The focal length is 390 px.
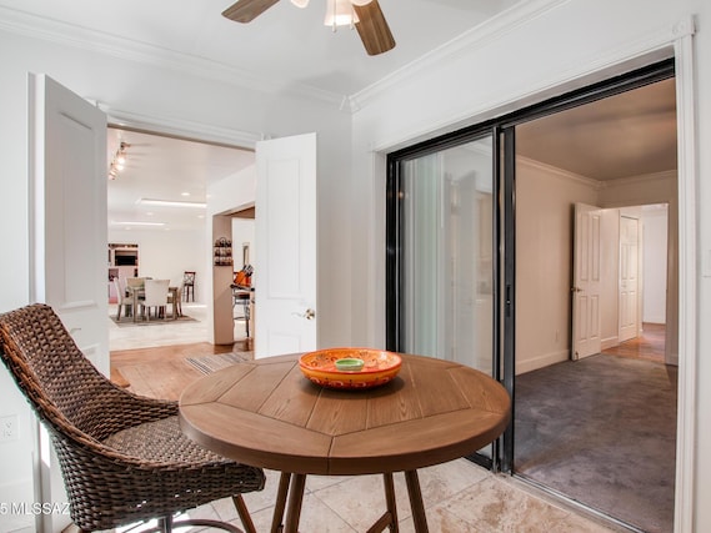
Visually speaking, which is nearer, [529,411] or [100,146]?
[100,146]

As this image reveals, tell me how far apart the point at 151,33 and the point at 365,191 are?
5.50ft

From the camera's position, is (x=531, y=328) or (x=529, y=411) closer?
(x=529, y=411)

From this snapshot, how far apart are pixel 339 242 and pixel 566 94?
1.81 metres

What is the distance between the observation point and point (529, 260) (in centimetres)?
459

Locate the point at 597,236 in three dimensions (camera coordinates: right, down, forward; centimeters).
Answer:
(340, -42, 546)

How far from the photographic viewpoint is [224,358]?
528 centimetres

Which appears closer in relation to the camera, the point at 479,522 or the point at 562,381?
the point at 479,522

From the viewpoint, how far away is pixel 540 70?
1965 mm

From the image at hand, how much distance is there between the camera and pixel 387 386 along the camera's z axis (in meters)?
1.25

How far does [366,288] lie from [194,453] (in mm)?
2005

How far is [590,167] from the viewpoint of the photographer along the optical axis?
498 centimetres

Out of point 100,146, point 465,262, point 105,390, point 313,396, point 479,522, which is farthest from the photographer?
point 465,262

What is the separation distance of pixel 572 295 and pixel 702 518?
4000 millimetres

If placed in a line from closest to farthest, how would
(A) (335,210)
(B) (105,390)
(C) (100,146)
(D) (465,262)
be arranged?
1. (B) (105,390)
2. (C) (100,146)
3. (D) (465,262)
4. (A) (335,210)

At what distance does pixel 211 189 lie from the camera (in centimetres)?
634

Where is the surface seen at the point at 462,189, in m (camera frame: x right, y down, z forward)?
(0.73, -0.53, 2.67)

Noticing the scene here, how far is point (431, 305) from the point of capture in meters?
2.91

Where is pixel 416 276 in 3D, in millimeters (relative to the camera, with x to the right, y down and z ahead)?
(475, 77, 3024)

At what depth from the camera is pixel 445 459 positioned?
86cm

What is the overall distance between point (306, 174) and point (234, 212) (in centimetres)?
374

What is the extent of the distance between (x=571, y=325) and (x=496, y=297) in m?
3.46

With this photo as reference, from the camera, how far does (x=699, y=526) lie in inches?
57.1
